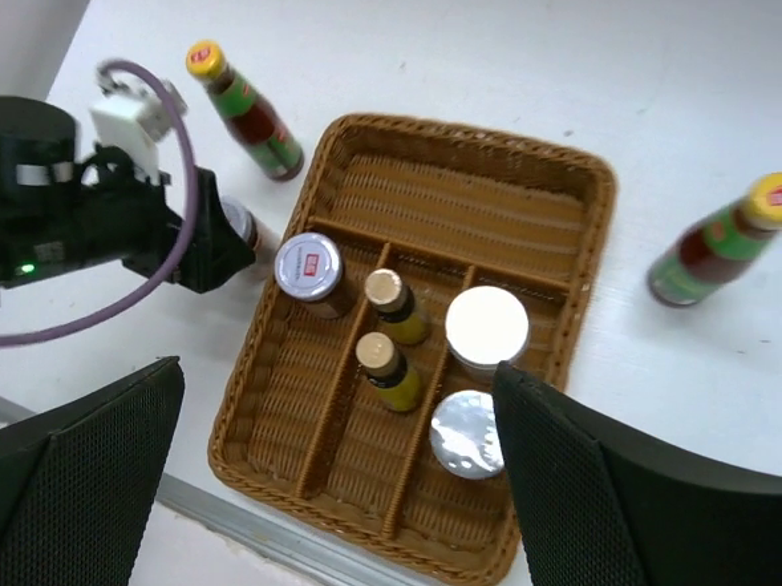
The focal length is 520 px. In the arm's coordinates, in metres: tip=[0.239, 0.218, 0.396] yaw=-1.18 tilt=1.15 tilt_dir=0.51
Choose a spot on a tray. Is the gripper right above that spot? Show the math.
Tray: at (331, 427)
Where the gripper would land: (433, 417)
Offset right in the image ≈ -0.114 m
Offset up in the image ≈ -0.002 m
Image right, in the arm's axes = (cos(yaw), sin(yaw)) = (cos(-1.18), sin(-1.18)) = (0.381, -0.925)
Image up, in the arm's axes = (-sin(yaw), cos(yaw)) = (0.925, 0.381)
Move = offset right × image right + offset up × image up = -0.114 × (0.381, -0.925) + (-0.002) × (0.925, 0.381) = (-0.045, 0.105) m
Goal = tip + move = (0.239, 0.218) + (-0.045, 0.105) = (0.194, 0.323) m
Length of the move = √((-0.045)² + 0.105²) = 0.114 m
Lined up (within 0.02 m)? 0.114 ≥ 0.02, so no
